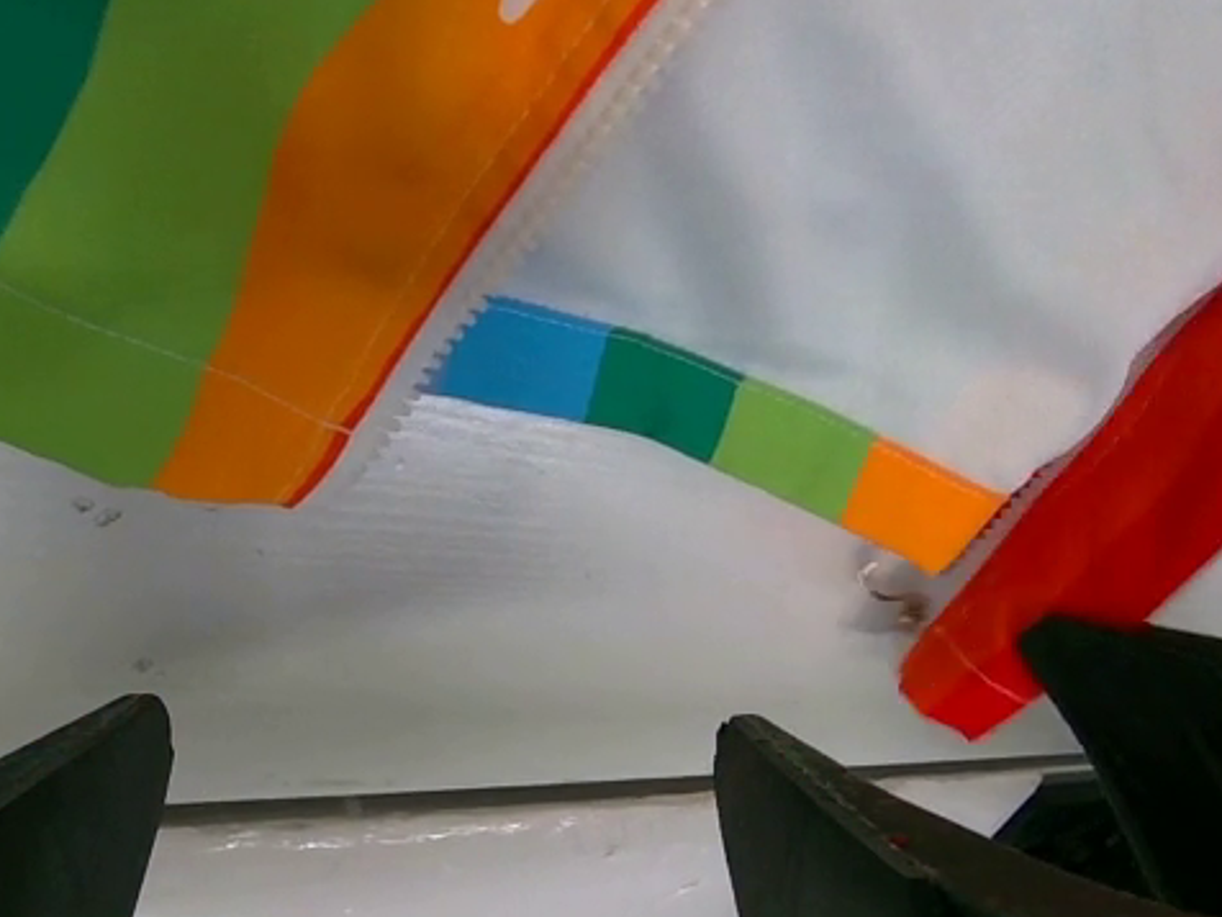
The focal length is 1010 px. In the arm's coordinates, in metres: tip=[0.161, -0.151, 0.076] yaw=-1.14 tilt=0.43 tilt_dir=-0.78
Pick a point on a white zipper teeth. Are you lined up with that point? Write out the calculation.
White zipper teeth: pixel (622, 86)
Where the gripper would land: (315, 486)
Gap right in the image ≈ 0.057 m
Gap up in the image ≈ 0.066 m
Image right, in the arm's axes = (cos(yaw), sin(yaw)) = (cos(-1.14), sin(-1.14)) = (0.418, -0.909)
Image up, in the arm's axes = (-sin(yaw), cos(yaw)) = (0.909, 0.418)
Move = gap right * image right + gap up * image up = 0.057 * (0.418, -0.909) + 0.066 * (0.909, 0.418) = (0.084, -0.024) m
New position = tip + move = (0.161, -0.151) + (0.084, -0.024) = (0.245, -0.175) m
Length of the move = sqrt(0.084^2 + (-0.024)^2) = 0.087 m
Lined up (within 0.02 m)? 0.087 >= 0.02, so no
